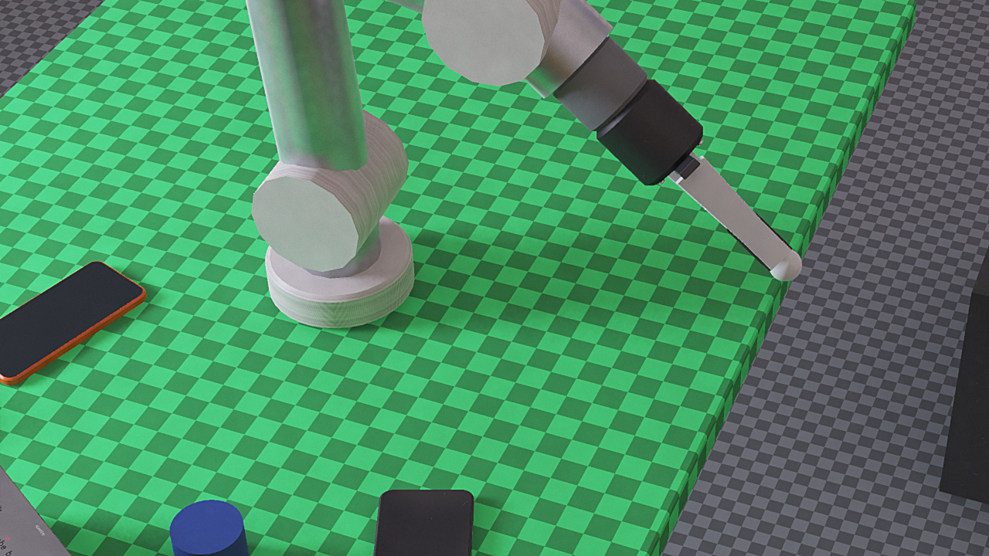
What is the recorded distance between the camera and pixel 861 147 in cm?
313.3

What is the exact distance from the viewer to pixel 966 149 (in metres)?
3.120

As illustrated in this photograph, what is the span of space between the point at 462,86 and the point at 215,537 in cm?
61.7

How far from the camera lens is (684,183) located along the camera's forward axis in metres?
1.338

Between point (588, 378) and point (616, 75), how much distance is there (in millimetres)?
258

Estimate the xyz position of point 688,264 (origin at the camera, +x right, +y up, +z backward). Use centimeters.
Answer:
(16.0, 1.1, -157.7)

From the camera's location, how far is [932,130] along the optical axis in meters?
3.164

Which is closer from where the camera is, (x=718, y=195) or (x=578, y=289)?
(x=718, y=195)

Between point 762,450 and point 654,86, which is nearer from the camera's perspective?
point 654,86

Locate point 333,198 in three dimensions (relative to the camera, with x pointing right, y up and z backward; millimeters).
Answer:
(-122, 60, -1447)

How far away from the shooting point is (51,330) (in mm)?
1530

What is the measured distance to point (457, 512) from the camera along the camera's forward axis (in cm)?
136.3

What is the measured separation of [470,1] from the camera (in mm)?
1311

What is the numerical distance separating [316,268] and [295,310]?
0.046m

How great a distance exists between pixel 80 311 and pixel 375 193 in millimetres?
267

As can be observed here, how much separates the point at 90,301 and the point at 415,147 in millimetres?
332

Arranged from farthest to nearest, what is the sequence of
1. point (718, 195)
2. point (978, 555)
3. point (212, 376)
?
point (978, 555) > point (212, 376) > point (718, 195)

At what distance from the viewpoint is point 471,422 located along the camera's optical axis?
1.445m

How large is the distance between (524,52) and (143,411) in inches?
16.29

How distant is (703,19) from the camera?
6.100ft

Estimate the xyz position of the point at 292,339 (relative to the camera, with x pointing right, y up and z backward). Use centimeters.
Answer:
(-16.1, -4.9, -152.4)

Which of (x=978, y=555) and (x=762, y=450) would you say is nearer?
(x=978, y=555)

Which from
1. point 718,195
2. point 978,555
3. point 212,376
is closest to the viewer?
point 718,195
